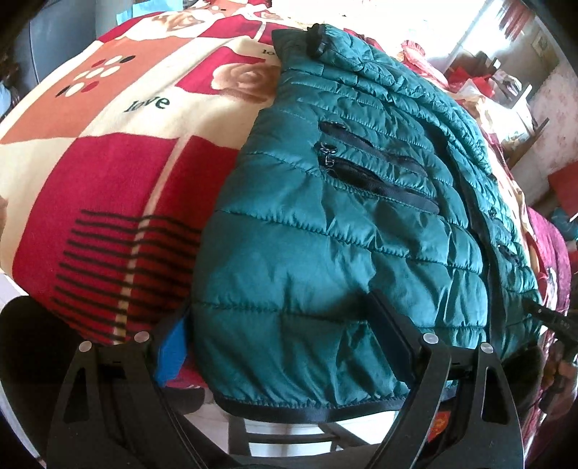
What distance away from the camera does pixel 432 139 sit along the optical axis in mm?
229

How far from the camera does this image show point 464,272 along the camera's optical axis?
0.400ft

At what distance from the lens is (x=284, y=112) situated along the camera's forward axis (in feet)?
0.470

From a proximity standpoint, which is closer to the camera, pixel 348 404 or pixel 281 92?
pixel 348 404

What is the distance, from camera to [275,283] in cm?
9.2

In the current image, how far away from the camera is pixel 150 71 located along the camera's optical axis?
7.83 inches

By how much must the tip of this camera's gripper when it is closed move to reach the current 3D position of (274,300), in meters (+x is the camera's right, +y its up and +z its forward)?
(-0.004, 0.008, -0.041)

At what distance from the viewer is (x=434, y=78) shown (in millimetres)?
698

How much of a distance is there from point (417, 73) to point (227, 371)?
123.0 centimetres

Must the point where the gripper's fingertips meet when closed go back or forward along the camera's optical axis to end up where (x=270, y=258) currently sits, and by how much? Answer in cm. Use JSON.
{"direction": "back", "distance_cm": 3.5}

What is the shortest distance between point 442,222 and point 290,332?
0.137 meters

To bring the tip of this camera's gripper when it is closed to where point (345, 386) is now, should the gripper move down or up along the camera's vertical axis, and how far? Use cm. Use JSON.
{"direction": "down", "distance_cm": 3.3}

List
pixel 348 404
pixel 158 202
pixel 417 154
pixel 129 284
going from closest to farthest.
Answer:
pixel 348 404 → pixel 129 284 → pixel 158 202 → pixel 417 154

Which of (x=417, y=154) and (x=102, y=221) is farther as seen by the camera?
(x=417, y=154)

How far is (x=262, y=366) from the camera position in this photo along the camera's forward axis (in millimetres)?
77

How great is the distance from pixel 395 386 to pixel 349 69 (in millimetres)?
307

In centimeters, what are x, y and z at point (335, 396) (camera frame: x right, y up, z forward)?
(2.2, -7.1, 7.7)

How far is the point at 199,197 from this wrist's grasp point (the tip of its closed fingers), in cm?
8.3

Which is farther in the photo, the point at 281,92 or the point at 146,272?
the point at 281,92

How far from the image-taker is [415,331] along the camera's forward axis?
71mm

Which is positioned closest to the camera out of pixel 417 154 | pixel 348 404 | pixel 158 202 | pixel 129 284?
pixel 348 404

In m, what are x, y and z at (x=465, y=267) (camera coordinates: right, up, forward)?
(0.134, -0.024, 0.124)

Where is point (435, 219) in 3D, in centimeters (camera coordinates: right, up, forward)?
(10.8, 1.2, 13.4)

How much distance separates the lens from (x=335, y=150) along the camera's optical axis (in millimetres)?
143

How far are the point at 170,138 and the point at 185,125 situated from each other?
2.1 centimetres

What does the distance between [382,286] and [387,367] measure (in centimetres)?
4.2

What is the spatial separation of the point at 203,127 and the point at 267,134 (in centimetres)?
7.6
